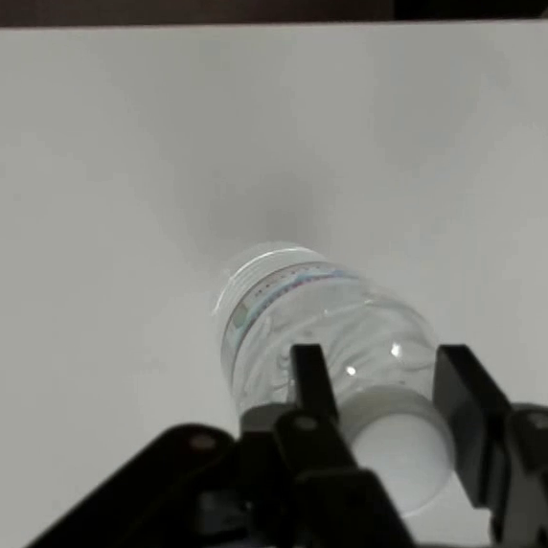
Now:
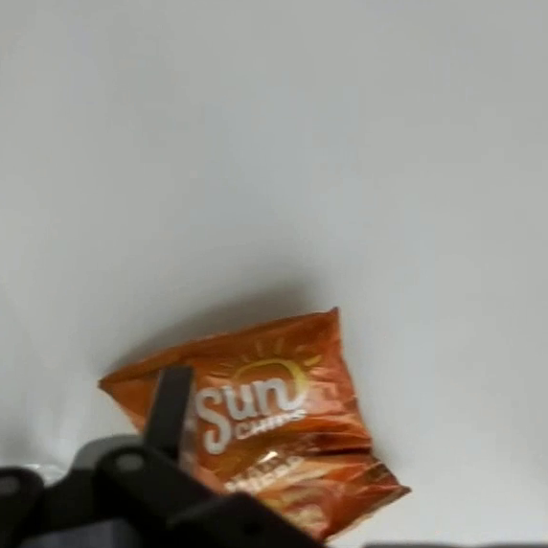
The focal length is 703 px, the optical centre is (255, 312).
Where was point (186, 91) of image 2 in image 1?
[509, 374]
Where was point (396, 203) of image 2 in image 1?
out of view
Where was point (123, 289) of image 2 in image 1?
hidden
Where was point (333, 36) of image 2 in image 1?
out of view
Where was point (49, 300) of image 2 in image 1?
hidden
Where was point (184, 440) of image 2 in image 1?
on the gripper
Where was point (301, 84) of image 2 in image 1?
out of view
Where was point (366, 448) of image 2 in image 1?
out of view
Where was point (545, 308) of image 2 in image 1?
out of view
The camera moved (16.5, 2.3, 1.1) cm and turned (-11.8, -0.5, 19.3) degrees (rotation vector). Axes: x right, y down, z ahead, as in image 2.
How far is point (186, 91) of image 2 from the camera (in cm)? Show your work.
Match in image 1: (509, 374)
Lens distortion: small
Corrected for the turn = (509, 374) rotated by (11.8, 0.5, -19.3) degrees = (502, 141)
Parallax in x = 502 - 186 = 316 px
Pixels from centre = 502 - 255 = 247 px
Depth = (focal length * move right - pixels from centre * move ahead) / parallax = (703 * 16.5 - 247 * 1.1) / 316 = (11599.5 - 271.7) / 316 = 11327.8 / 316 = 35.8 cm
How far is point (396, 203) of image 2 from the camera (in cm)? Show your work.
Match in image 1: out of view, so can't triangulate
Depth: about 37.3 cm
